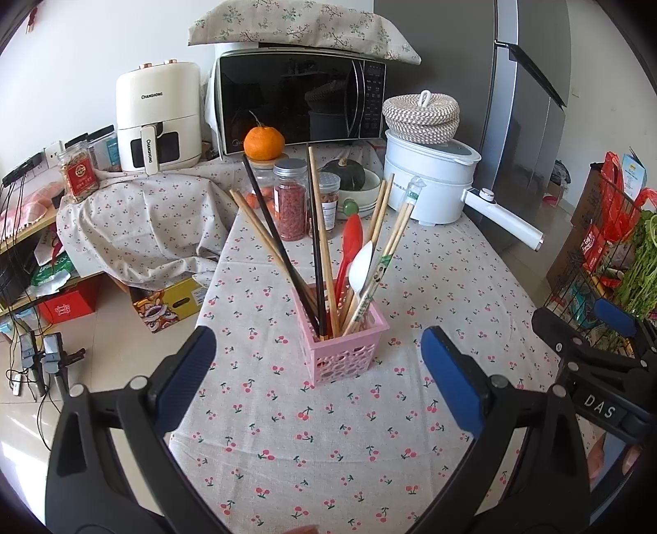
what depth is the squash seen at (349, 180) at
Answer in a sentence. Seen from the camera, the squash seen at (349, 180) lies at a depth of 50cm.
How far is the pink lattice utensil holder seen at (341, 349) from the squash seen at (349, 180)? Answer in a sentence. From the pink lattice utensil holder seen at (341, 349) to the squash seen at (349, 180) it is 37cm.
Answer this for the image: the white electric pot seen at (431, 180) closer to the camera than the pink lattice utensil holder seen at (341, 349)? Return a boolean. false
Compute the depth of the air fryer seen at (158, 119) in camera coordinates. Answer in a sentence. In camera coordinates, the air fryer seen at (158, 119) has a depth of 43cm.
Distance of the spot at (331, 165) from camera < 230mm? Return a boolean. false
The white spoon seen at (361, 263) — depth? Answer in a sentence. In camera coordinates, the white spoon seen at (361, 263) has a depth of 23cm.
